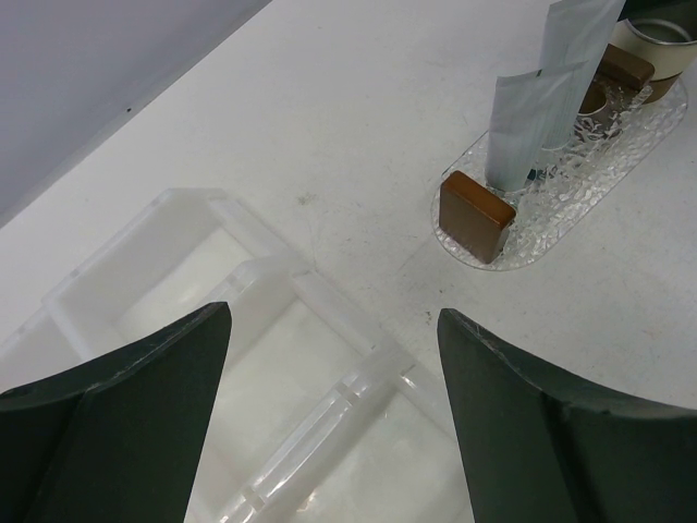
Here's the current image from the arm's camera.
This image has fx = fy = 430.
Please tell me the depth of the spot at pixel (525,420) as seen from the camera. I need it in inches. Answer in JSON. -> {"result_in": 3}
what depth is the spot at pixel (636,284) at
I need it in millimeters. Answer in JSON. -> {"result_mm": 359}
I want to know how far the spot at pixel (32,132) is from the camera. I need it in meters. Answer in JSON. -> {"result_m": 0.50}
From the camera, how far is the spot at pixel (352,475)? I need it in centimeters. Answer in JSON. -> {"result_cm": 34}
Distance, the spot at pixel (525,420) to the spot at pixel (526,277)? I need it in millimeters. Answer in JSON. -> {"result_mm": 327}
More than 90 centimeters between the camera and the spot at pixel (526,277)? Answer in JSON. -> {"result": false}
